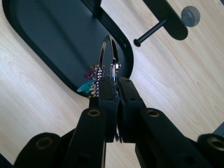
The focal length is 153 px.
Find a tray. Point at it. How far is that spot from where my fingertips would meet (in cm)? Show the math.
Where the fingertips would meet: pixel (113, 92), depth ≈ 11.2 cm
Tray: pixel (40, 38), depth ≈ 31.7 cm
Forward = object depth − fingertip depth = 31.7 − 11.2 = 20.5 cm
Right of the fingertips ≈ -13.5 cm
Down from the fingertips ≈ -10.2 cm
Straight-line distance = √(forward² + right² + down²) = √(20.5² + (-13.5)² + (-10.2)²) = 26.6 cm
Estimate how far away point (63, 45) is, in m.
0.323
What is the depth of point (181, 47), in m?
0.358
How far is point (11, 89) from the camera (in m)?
0.314
